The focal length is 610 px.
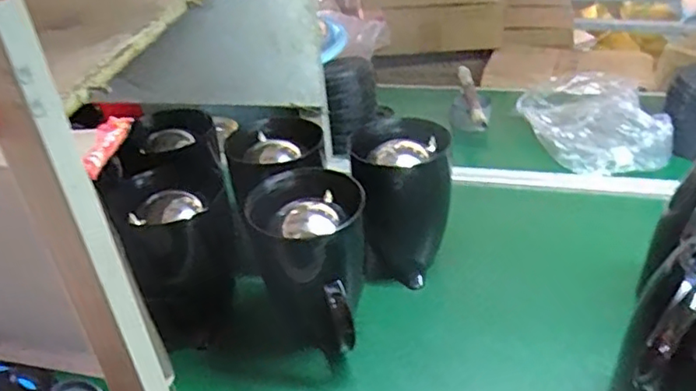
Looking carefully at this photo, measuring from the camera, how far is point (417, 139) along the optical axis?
30.91 inches

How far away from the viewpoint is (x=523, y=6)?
1792 mm

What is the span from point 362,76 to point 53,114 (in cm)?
71.5

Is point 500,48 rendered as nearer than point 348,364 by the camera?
No

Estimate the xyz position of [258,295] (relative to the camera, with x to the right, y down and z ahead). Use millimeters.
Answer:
(-112, 124, 751)

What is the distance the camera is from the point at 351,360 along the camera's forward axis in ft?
2.311

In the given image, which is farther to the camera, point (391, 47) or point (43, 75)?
point (391, 47)

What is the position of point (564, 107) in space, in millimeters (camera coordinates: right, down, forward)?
(411, -166, 1148)

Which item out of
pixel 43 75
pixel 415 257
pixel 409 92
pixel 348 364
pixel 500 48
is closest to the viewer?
pixel 43 75

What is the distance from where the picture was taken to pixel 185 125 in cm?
87.8

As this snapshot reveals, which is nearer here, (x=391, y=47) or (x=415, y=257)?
(x=415, y=257)

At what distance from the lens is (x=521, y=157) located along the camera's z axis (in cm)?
118.9

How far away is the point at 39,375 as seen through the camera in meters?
0.655

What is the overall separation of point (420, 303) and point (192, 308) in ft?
0.941

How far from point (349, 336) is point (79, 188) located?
0.329 m

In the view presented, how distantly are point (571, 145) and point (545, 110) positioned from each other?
0.143 meters

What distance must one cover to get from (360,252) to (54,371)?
359mm

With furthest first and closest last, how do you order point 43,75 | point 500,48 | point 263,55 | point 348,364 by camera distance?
point 500,48 > point 263,55 > point 348,364 > point 43,75

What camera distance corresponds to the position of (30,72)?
384 mm

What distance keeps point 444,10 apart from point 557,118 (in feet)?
2.288

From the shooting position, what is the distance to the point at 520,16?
180.6cm

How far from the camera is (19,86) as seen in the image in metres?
0.379

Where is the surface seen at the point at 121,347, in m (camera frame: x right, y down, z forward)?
(-0.203, 0.137, 0.544)
